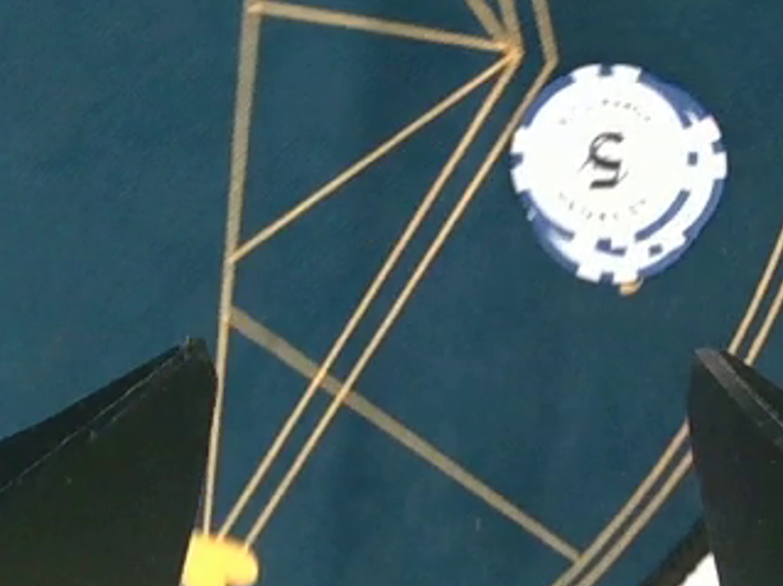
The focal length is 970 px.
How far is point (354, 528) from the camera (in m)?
0.252
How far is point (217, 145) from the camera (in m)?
0.227
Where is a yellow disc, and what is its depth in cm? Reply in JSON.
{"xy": [219, 565], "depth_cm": 26.0}
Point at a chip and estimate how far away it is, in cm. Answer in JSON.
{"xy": [617, 153], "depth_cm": 20.9}
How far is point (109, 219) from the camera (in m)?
0.235
